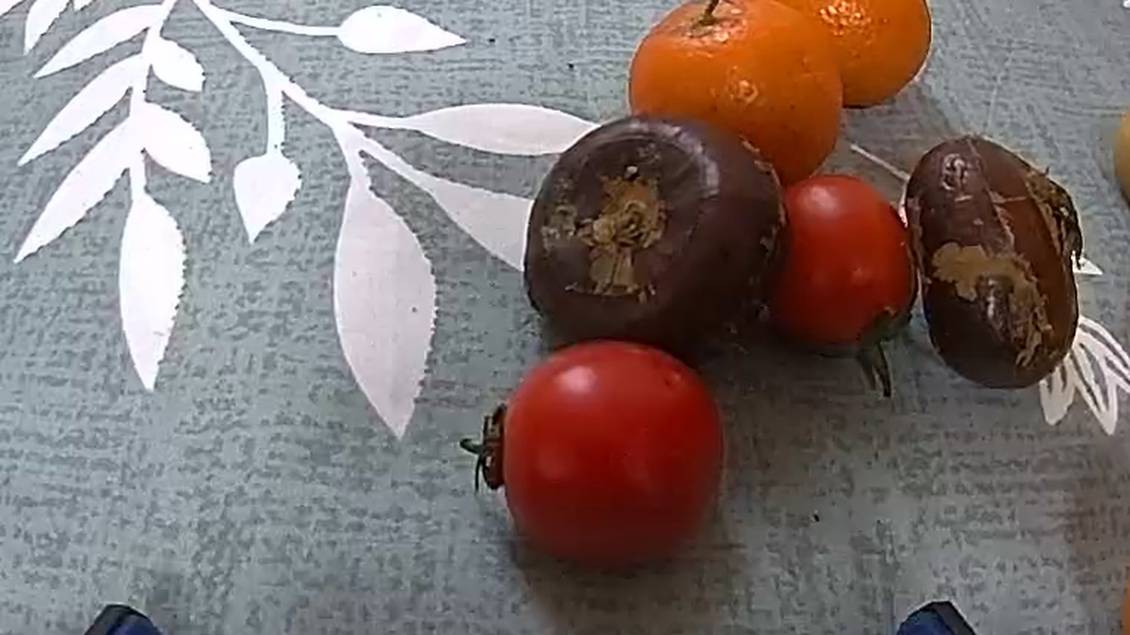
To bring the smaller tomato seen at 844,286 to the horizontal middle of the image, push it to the left.
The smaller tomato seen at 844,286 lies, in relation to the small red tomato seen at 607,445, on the right side of it in the image.
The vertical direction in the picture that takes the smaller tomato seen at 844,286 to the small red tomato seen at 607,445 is down.
